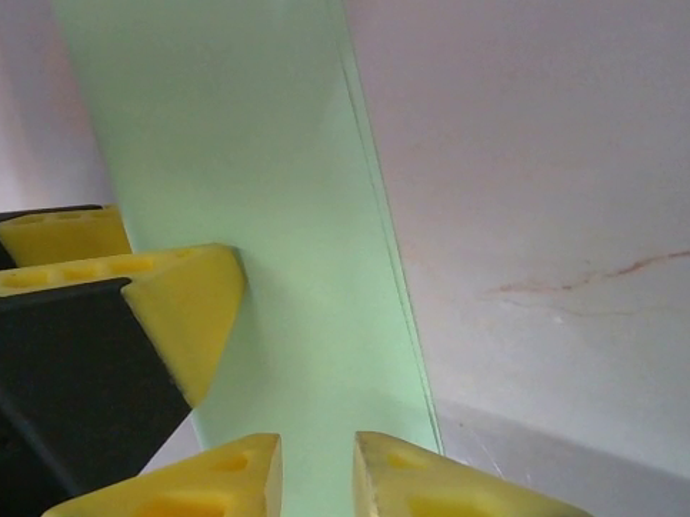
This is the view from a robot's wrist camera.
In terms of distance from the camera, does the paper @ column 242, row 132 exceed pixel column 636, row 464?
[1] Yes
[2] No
[1] Yes
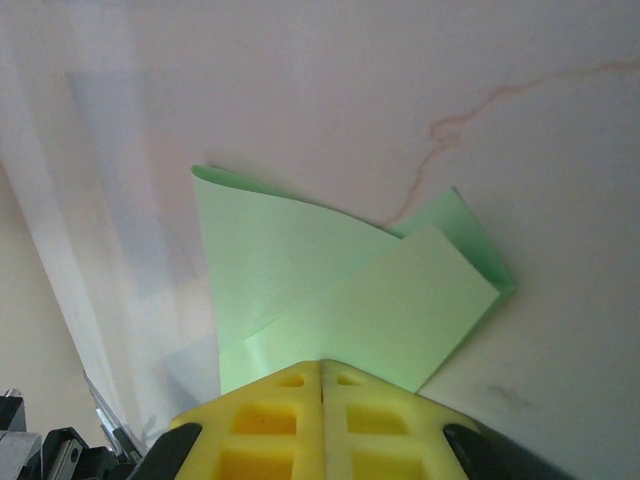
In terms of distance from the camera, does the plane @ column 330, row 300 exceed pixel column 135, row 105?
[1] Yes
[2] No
[2] No
